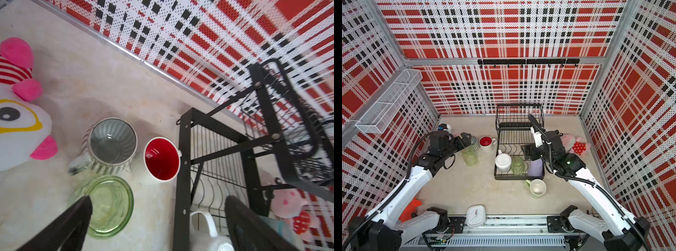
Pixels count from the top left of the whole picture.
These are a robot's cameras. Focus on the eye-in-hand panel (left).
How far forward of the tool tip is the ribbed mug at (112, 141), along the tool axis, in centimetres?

19.1

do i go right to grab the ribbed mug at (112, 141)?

no

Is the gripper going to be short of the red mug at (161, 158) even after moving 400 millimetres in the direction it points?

no

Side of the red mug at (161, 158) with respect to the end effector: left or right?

right

